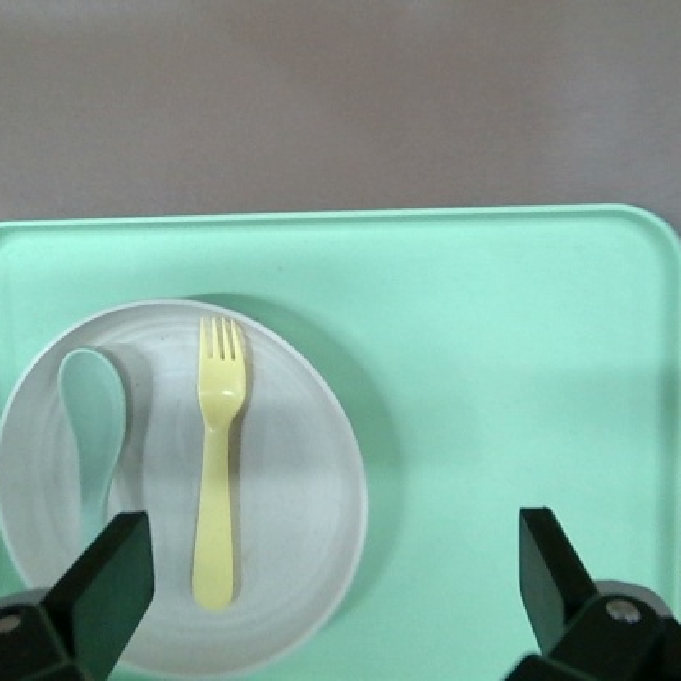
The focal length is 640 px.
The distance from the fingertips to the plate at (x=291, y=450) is 17 centimeters.
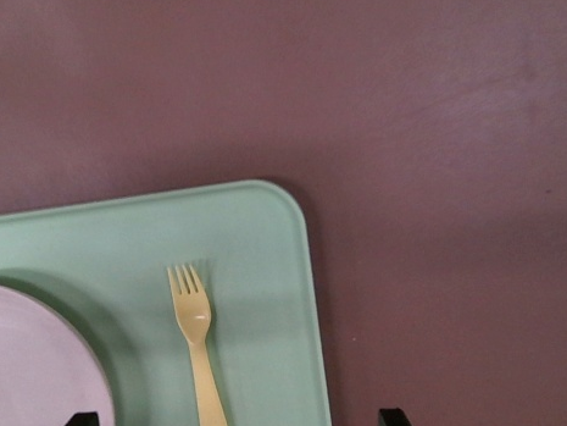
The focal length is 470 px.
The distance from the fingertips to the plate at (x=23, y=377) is 28 centimeters.
